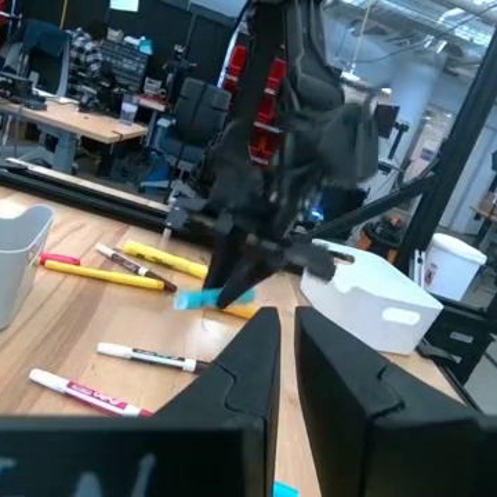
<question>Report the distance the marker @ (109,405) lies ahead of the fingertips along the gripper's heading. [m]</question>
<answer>0.184</answer>
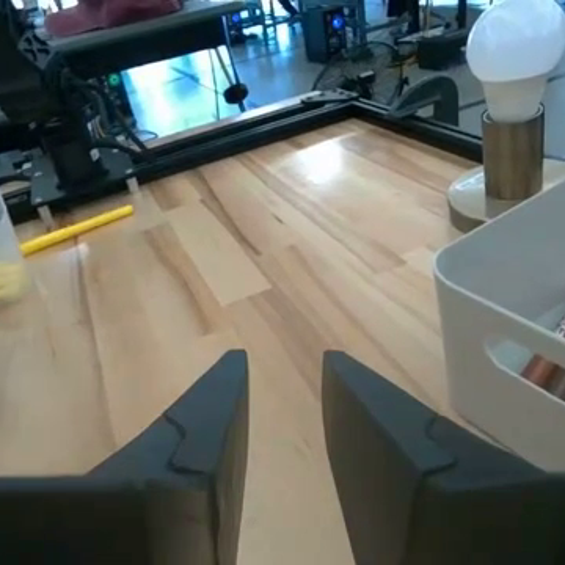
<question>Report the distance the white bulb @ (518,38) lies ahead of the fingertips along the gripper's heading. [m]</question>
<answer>0.252</answer>
